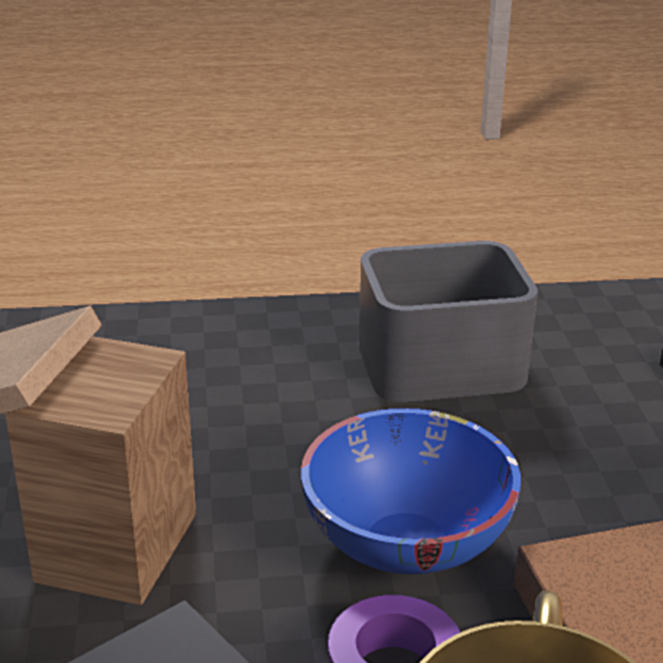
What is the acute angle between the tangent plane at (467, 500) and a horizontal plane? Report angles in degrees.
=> 43°
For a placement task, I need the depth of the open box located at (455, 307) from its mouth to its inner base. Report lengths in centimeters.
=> 5.3 cm
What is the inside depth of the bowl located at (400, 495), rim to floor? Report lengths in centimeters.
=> 3.9 cm
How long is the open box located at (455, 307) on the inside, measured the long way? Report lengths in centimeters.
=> 7.9 cm
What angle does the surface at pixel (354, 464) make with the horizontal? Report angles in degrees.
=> 56°
